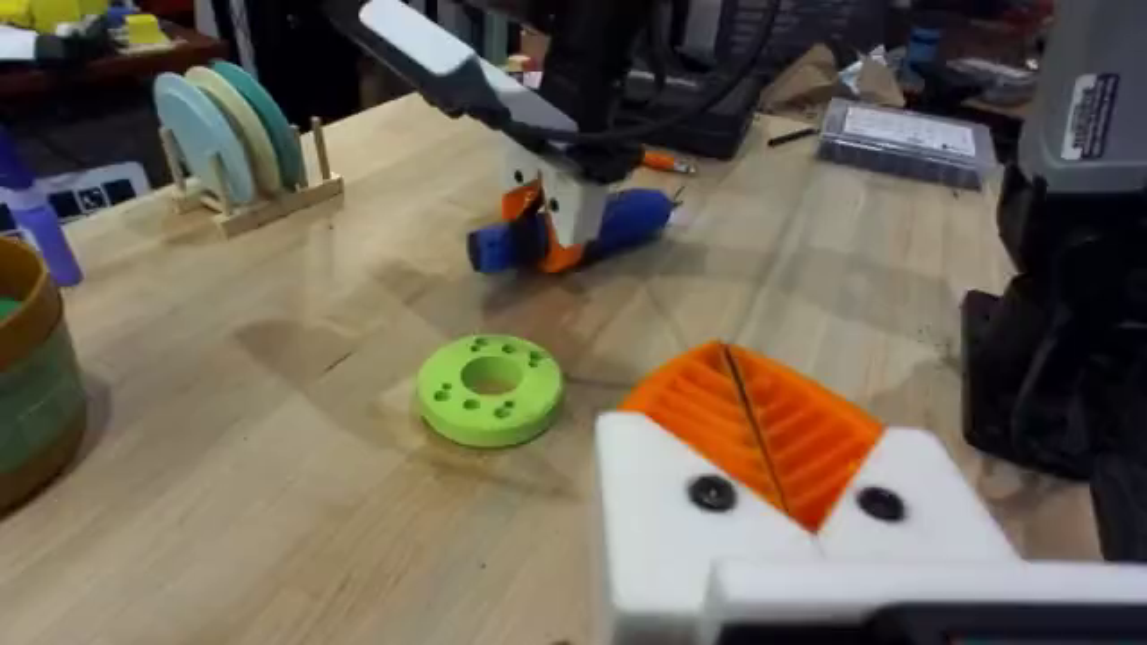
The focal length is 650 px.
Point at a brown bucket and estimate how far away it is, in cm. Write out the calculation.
Location: (42, 386)
Edges: (43, 266), (43, 486)
Apparent size = 486 − 266 = 220 px
Actual size ≈ 11.2 cm
Distance from the camera = focal length × actual size / apparent size = 650 × 11.2 / 220 = 33.1 cm
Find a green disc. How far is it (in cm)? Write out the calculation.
Location: (491, 375)
Edges: (418, 391), (561, 391)
Apparent size = 561 − 418 = 143 px
Actual size ≈ 8.5 cm
Distance from the camera = focal length × actual size / apparent size = 650 × 8.5 / 143 = 38.6 cm
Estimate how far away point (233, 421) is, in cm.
38.5
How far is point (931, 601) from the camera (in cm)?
8.7
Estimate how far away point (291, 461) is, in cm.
36.4
